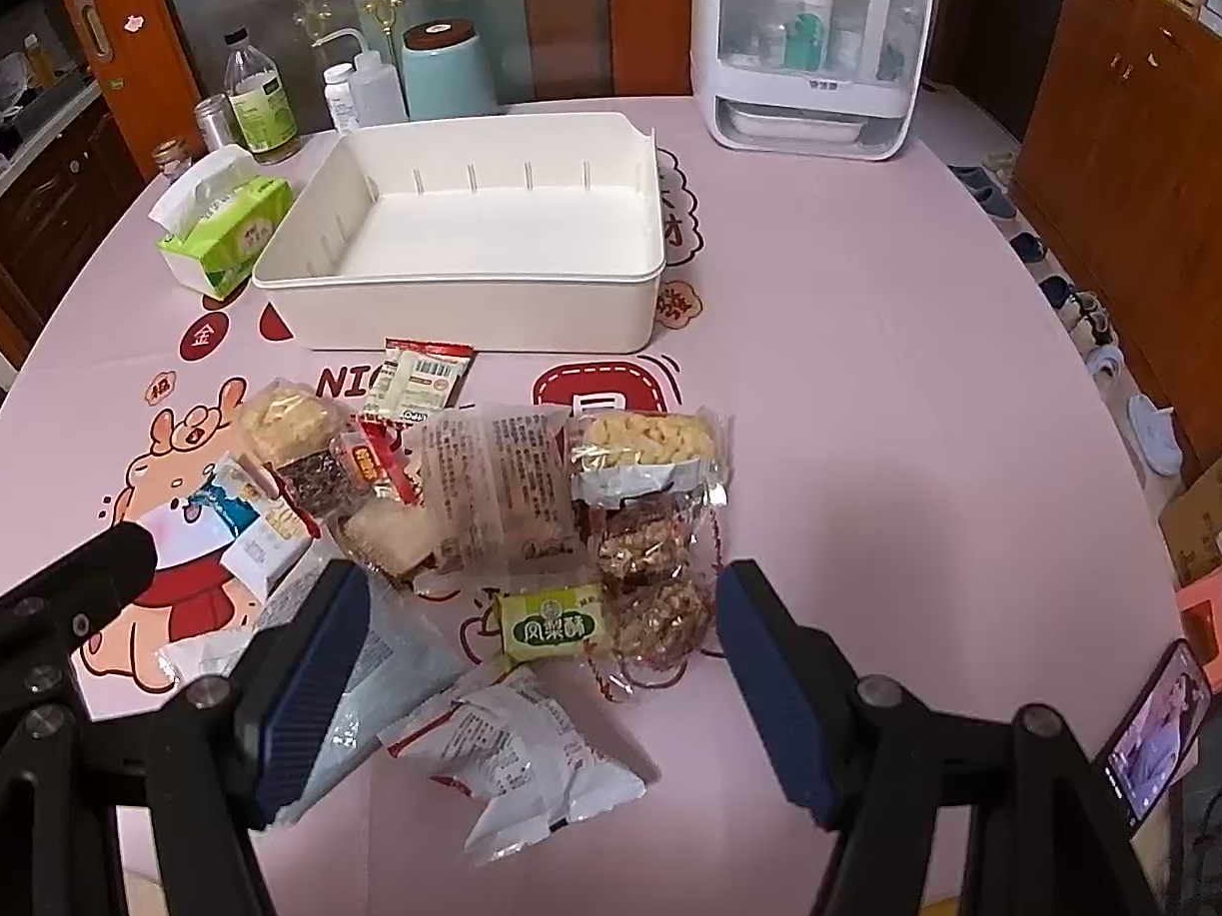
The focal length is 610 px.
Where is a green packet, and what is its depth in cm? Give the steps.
Position in the image: (553, 626)
Endpoints: (499, 629), (602, 616)
Size in pixels = sqrt((602 - 499)^2 + (629 - 616)^2) = 104 px
Actual size: about 5.9 cm
Depth = focal length * actual size / size in pixels = 610 * 5.9 / 104 = 34.6 cm
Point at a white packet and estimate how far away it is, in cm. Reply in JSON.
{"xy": [531, 759], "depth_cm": 24.8}
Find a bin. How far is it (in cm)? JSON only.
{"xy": [481, 310], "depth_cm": 43.4}
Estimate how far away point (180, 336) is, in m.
0.538
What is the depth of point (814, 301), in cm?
48.7
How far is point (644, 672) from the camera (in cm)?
32.3
